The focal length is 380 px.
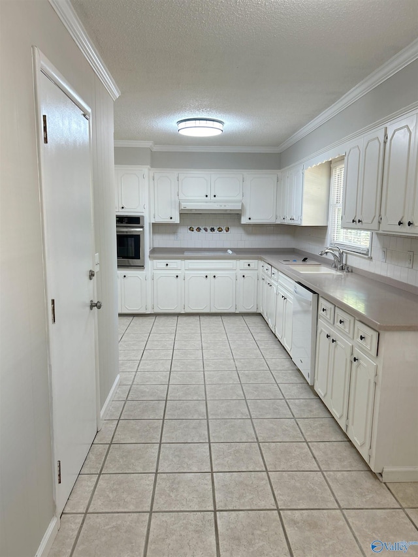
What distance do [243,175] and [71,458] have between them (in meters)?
4.68

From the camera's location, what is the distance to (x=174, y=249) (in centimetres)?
612

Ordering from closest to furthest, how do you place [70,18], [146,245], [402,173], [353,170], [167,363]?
[70,18] → [402,173] → [353,170] → [167,363] → [146,245]

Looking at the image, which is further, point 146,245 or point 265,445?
point 146,245

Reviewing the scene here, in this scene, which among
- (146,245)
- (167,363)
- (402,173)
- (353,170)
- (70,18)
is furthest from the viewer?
(146,245)

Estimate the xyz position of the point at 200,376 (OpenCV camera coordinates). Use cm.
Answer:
(-8, 93, 359)

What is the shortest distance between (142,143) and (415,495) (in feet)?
16.5

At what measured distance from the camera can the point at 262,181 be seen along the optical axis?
18.9 ft

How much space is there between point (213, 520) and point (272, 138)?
4540 millimetres

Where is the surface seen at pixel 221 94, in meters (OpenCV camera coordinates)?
(0.11, -1.61, 3.30)

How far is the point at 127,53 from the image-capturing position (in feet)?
8.20

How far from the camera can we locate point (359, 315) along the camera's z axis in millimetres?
2254

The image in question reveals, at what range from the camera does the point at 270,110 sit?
3787 millimetres

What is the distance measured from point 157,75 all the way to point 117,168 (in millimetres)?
2681

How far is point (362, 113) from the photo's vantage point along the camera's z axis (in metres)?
3.10

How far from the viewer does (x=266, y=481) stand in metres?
2.16

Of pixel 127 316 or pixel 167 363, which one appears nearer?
pixel 167 363

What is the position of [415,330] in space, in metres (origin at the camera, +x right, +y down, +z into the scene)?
(1.11, 0.28, 2.04)

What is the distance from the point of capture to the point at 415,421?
6.96 feet

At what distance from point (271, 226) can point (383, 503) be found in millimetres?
4666

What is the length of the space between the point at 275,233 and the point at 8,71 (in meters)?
5.22

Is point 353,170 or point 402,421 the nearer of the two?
point 402,421

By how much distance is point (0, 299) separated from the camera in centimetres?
124
